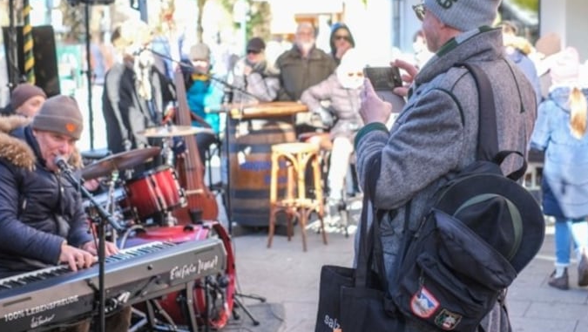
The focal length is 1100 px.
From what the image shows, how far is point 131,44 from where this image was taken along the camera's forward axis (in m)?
9.56

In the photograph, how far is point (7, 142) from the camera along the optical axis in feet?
16.4

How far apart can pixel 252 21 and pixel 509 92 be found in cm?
2843

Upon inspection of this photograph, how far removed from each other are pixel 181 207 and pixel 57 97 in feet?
9.11

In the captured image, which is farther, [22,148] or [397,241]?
[22,148]

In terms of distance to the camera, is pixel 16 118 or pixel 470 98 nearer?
pixel 470 98

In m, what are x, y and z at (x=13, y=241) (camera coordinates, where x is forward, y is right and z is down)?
(4.94, -1.26, 0.34)

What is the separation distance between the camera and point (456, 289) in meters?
2.91

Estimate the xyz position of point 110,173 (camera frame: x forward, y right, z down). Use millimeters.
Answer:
(6653, -1112, 47)

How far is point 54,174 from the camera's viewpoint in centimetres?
523

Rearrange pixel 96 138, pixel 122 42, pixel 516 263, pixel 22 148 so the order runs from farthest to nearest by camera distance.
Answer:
pixel 96 138 > pixel 122 42 > pixel 22 148 > pixel 516 263

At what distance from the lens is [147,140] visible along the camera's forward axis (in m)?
9.41

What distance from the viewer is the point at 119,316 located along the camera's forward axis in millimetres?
5303

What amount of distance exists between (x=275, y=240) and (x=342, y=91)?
1554 mm

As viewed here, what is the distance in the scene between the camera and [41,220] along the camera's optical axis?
5.21 metres

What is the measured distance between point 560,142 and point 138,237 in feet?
10.9

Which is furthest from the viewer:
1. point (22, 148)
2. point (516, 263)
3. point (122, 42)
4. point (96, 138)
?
point (96, 138)

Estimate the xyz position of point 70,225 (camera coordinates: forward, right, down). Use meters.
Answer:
(5.42, -1.10, 0.29)

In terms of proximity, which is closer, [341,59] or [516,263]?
[516,263]

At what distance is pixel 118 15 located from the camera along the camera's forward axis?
93.5 feet

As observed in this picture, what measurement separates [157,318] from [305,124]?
4765 mm

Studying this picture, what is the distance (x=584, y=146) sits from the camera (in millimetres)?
7993

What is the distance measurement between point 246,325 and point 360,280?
4127 millimetres
